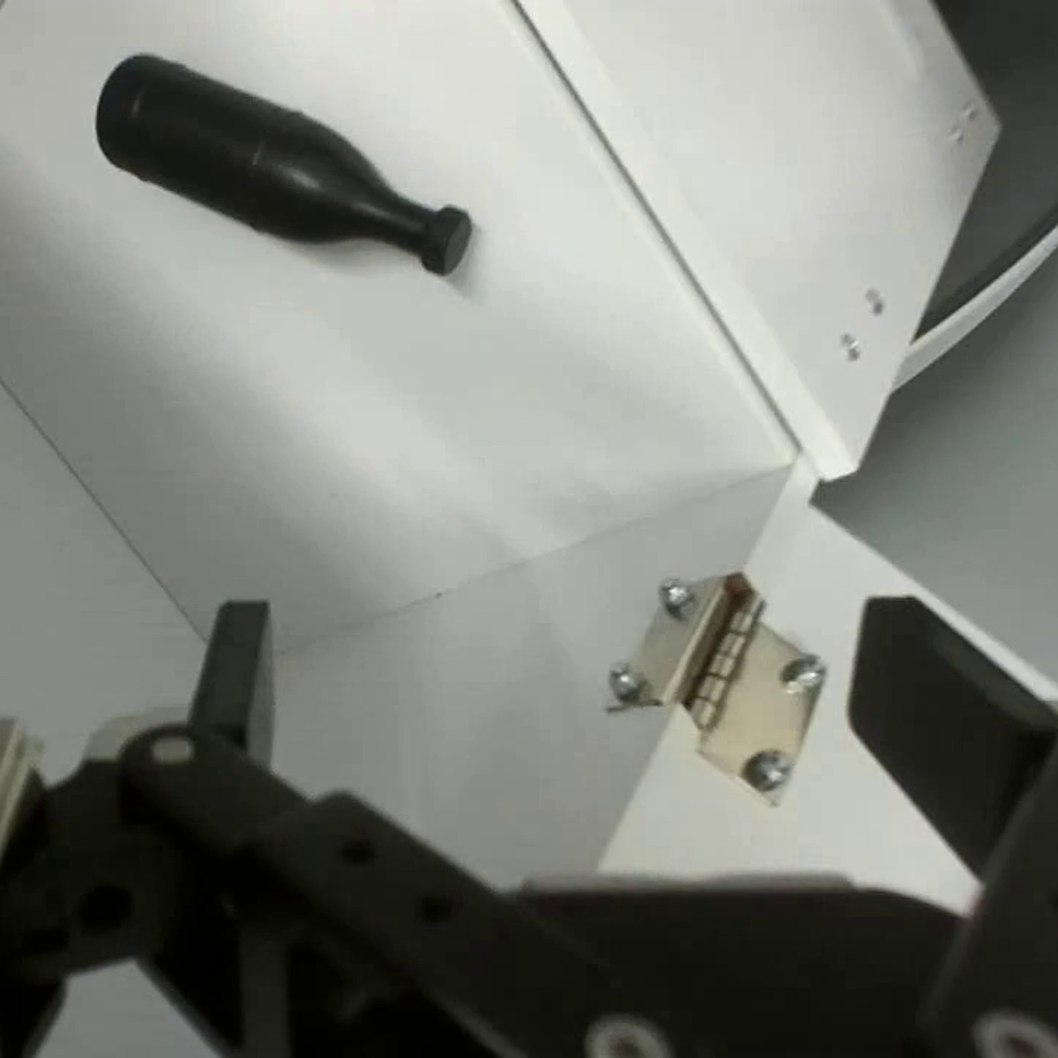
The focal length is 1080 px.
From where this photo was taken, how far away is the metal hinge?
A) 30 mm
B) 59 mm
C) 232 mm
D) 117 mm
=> C) 232 mm
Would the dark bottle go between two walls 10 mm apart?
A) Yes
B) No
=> B) No
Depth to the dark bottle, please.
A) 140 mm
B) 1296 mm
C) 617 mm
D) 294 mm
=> D) 294 mm
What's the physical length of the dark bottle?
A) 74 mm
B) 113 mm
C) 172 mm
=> B) 113 mm
